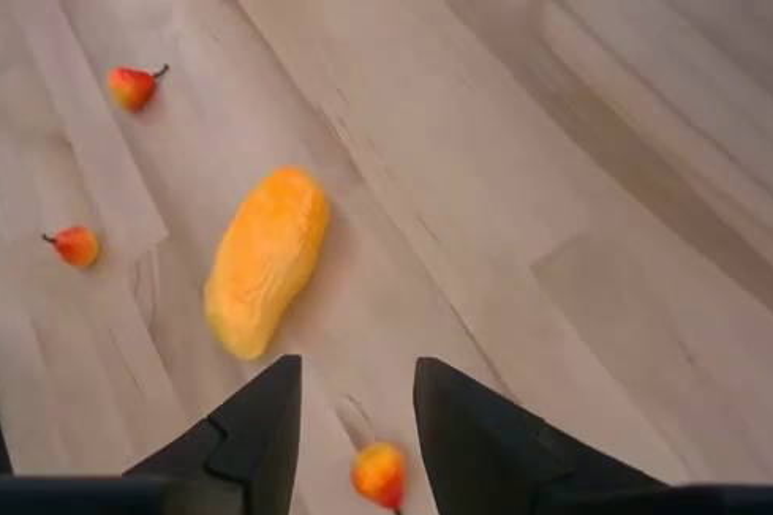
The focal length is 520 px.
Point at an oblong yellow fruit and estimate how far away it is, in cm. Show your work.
Position in the image: (266, 263)
Edges: (217, 340), (313, 178)
Apparent size = sqrt((313 - 217)**2 + (340 - 178)**2) = 188 px
True size ~ 11.2 cm
Depth = focal length * true size / apparent size = 520 * 11.2 / 188 = 31.0 cm
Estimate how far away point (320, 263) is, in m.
0.334
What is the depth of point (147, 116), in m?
0.415
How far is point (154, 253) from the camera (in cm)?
38.1
